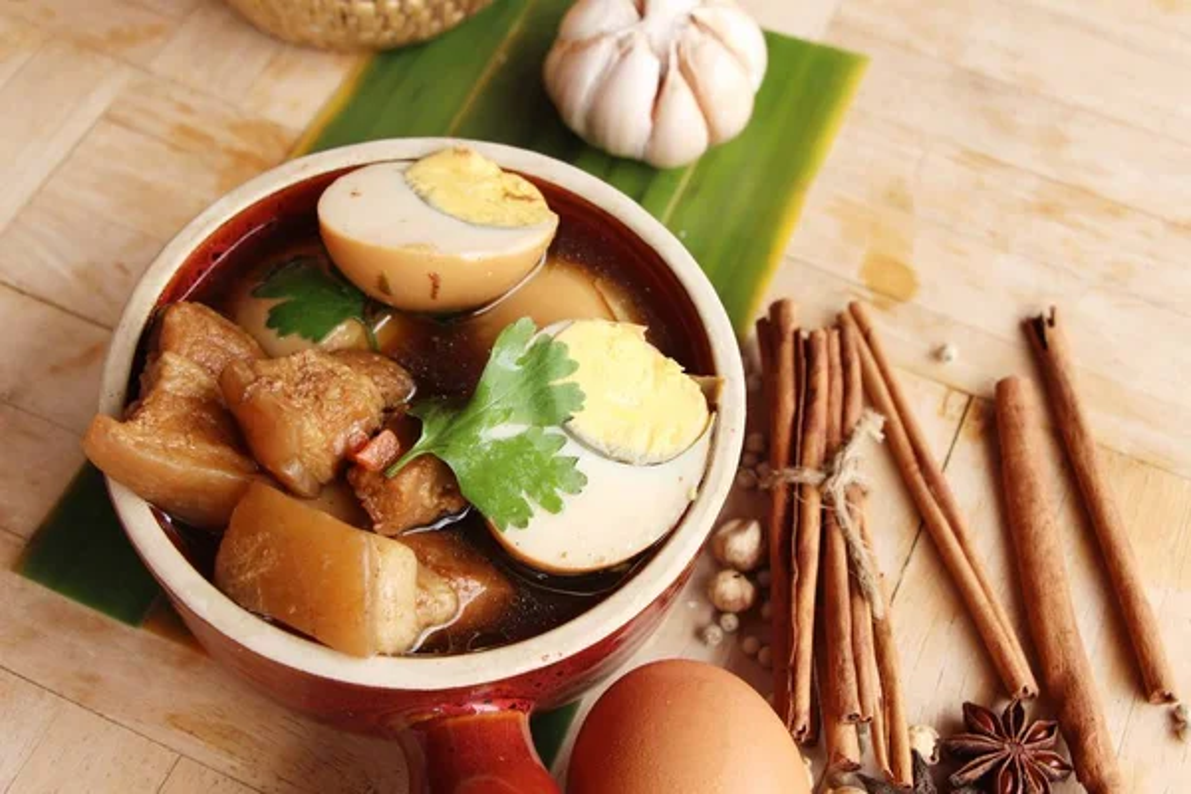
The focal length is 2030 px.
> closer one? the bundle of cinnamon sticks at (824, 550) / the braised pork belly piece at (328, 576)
The braised pork belly piece is closer to the camera.
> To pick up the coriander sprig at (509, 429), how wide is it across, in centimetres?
Just about 4.3 centimetres.
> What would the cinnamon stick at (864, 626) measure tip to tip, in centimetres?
That's around 11.0 centimetres.
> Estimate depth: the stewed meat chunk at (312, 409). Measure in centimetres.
The camera is 42.3 centimetres from the stewed meat chunk at (312, 409).
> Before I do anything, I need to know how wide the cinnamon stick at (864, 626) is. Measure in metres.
That'd be about 0.009 metres.
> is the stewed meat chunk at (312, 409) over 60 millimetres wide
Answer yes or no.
no
